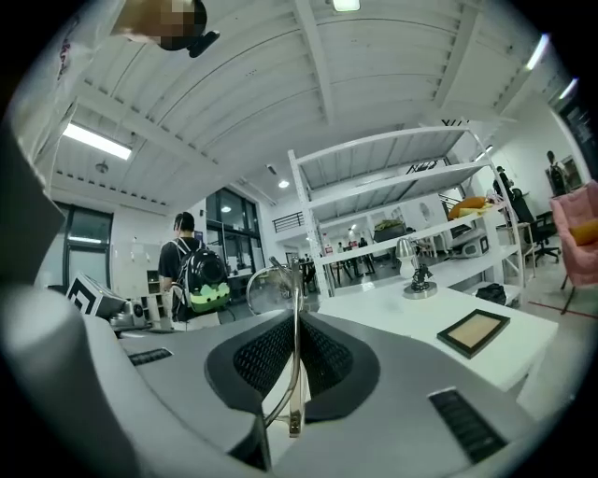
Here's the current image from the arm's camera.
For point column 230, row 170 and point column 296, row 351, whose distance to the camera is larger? point column 230, row 170
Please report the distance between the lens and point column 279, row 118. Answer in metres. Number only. 1.51
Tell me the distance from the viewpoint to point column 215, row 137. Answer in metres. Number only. 1.51
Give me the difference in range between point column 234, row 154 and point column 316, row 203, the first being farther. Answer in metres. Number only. 0.93
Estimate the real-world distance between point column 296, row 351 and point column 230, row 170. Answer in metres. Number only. 2.57
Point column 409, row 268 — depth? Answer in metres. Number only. 0.37
